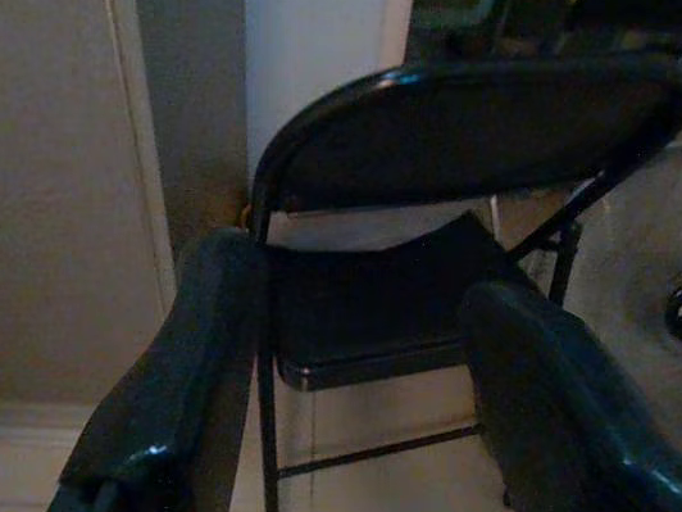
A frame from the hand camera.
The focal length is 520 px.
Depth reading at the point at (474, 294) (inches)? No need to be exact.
Looks like 4 inches.

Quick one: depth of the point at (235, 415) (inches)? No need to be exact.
About 3 inches from the camera.

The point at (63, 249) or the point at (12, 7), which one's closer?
The closer one is the point at (12, 7).

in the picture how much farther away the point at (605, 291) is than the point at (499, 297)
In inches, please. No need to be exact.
Roughly 27 inches.

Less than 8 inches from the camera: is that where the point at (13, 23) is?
No

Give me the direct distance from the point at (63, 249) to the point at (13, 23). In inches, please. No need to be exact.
Best guess: 10 inches.

